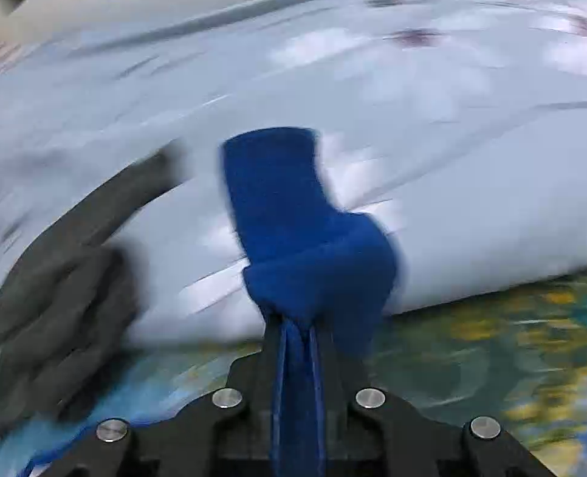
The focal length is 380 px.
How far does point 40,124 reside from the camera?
0.58 meters

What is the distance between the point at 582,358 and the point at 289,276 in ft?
0.81

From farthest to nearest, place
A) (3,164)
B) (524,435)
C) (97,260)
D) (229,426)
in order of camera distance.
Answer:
(3,164) → (97,260) → (524,435) → (229,426)

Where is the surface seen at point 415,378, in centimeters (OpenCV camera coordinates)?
(9.1, 10.5, 25.6)

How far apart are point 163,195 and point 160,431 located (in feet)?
1.27

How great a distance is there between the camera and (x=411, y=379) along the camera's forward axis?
25.8 cm

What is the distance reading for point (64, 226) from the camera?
473mm

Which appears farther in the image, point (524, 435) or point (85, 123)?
point (85, 123)

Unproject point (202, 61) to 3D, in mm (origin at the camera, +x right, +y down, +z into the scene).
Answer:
(-160, -309, 589)

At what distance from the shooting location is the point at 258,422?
7.0 cm

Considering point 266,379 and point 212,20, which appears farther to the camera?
point 212,20

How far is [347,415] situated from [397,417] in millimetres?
11

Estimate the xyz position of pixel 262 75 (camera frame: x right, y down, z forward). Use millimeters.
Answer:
(-43, -228, 489)

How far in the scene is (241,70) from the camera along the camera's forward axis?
20.60 inches

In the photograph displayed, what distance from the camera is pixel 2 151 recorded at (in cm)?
55.9

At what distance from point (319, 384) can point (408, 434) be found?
2.4 cm

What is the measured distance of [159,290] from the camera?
0.35m

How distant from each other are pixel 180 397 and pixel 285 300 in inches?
10.19

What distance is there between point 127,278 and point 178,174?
14.0 centimetres

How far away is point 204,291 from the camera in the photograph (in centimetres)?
32.5

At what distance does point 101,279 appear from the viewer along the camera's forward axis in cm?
37.5

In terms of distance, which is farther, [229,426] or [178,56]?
[178,56]

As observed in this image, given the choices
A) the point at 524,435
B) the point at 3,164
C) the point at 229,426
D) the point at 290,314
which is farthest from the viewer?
the point at 3,164
